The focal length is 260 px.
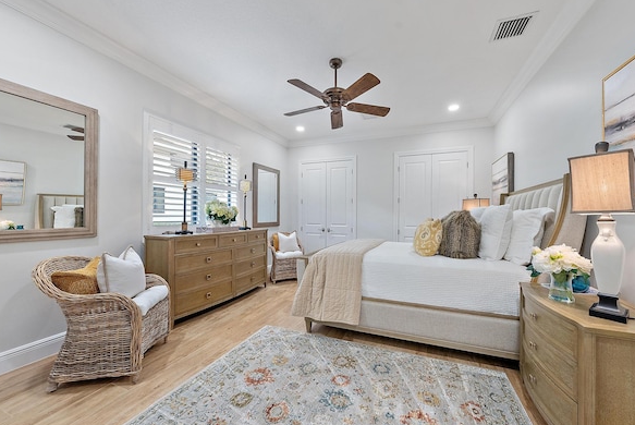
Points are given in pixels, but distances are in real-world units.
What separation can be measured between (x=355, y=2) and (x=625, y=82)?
5.86ft

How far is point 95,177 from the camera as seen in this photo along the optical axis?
2480mm

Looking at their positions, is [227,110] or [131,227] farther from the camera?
[227,110]

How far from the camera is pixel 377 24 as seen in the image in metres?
2.24

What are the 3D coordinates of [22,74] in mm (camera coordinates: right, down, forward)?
(-2201, -1027, 2101)

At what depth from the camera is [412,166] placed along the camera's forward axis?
15.8 ft

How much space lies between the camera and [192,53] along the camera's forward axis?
2744mm

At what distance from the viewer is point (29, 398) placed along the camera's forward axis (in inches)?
66.4

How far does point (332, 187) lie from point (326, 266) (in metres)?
3.13

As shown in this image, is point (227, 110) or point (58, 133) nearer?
point (58, 133)

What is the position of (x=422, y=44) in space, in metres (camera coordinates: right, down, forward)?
(0.99, -1.58, 2.49)

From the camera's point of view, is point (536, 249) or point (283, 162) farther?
point (283, 162)

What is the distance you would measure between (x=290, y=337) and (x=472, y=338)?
152 cm

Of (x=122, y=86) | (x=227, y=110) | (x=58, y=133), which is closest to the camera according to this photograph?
(x=58, y=133)

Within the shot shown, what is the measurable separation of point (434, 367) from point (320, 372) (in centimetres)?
84

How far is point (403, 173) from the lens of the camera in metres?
4.87

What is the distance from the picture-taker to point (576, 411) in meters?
1.08

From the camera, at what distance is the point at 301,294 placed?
2497mm

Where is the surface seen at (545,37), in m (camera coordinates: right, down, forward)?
(2.03, -1.55, 2.30)

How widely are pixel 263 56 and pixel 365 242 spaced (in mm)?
2276

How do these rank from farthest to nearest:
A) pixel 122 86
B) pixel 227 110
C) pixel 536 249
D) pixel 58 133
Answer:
pixel 227 110 → pixel 122 86 → pixel 58 133 → pixel 536 249

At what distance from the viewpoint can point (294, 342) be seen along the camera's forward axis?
7.58 feet

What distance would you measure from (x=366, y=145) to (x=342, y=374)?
166 inches
